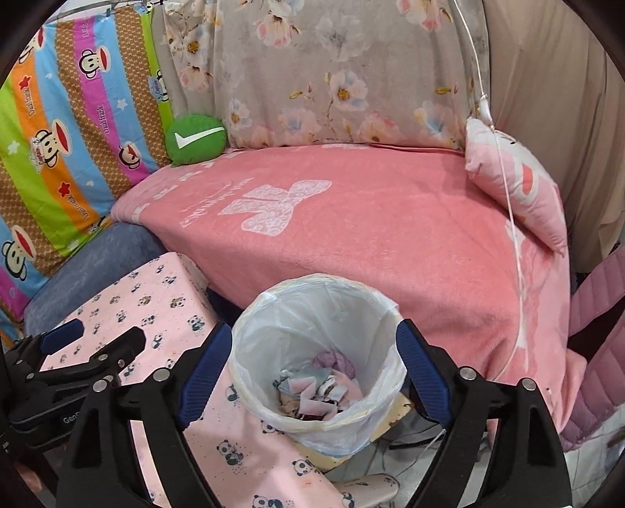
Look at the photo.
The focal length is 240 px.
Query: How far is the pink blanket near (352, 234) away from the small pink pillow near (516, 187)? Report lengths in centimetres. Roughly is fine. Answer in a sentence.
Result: The pink blanket near (352, 234) and the small pink pillow near (516, 187) sit about 41cm from each other.
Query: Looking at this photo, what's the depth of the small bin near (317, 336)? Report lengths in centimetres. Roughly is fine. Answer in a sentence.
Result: The camera sees the small bin near (317, 336) at a depth of 47cm.
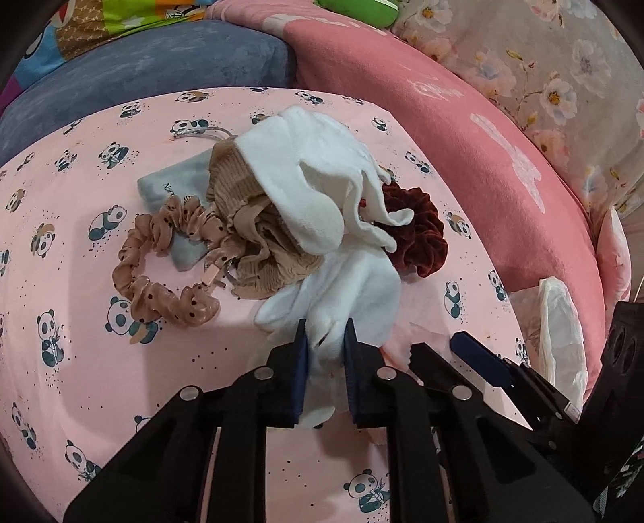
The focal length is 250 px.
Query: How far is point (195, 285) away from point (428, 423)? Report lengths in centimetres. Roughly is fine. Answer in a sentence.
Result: Point (195, 285) and point (428, 423) sit about 11cm from each other.
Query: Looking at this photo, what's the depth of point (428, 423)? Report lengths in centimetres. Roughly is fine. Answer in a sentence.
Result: The camera sees point (428, 423) at a depth of 5cm.
